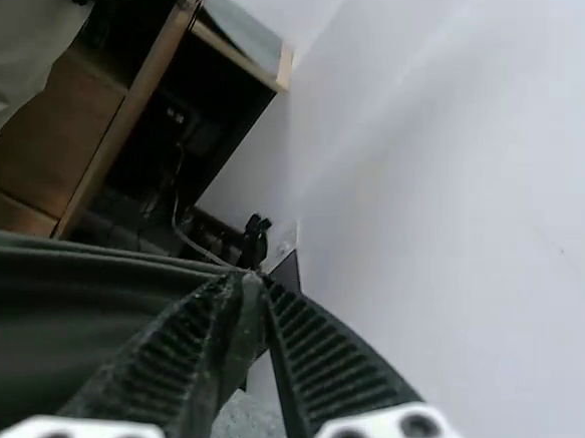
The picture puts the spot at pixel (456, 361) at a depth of 0.620 m.
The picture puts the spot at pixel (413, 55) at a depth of 0.991 m.
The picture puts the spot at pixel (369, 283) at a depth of 0.829 m.
